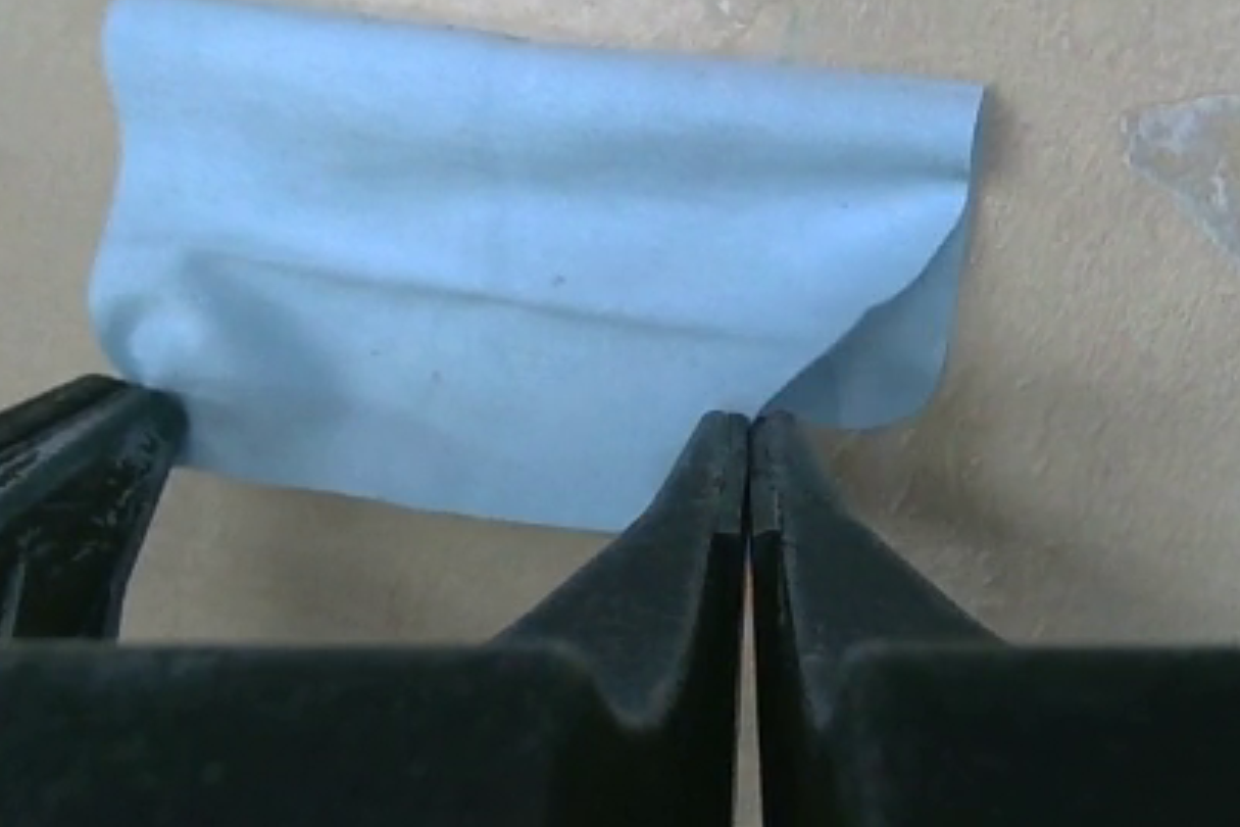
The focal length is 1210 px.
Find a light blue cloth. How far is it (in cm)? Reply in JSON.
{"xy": [454, 271], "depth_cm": 19.0}
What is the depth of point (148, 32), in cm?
19.1
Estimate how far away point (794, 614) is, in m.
0.087
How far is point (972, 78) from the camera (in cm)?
16.6
